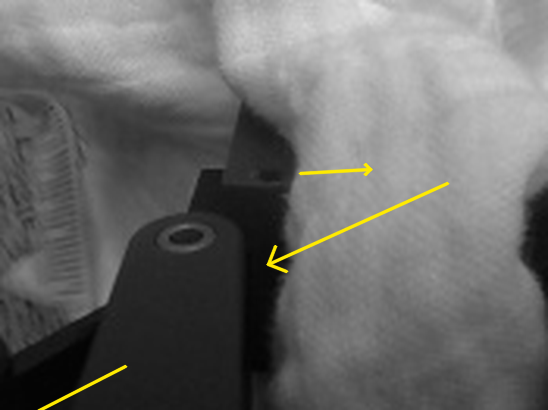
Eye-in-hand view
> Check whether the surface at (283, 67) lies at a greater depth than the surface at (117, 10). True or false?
False.
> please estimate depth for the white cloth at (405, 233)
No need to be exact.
7cm.
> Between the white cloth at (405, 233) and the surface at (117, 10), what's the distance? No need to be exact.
7cm.
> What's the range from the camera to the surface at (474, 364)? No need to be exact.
7cm.
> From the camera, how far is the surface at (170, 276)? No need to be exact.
7cm.
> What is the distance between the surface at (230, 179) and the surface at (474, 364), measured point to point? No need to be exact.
4cm.
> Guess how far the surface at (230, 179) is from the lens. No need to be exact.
8cm.
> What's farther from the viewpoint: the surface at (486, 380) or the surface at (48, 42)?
The surface at (48, 42).
